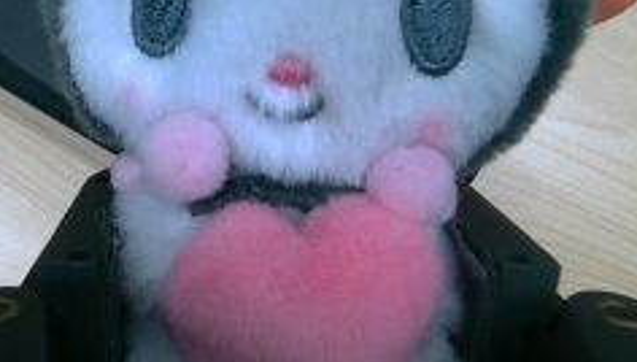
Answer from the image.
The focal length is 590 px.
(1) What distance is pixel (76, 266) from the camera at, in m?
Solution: 0.070 m
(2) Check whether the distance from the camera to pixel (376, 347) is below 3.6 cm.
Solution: No
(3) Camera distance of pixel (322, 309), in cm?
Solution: 7.2 cm
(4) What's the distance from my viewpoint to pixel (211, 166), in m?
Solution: 0.075 m
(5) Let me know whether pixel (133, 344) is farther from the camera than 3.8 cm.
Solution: Yes
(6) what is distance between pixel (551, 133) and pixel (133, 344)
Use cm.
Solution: 27.9 cm
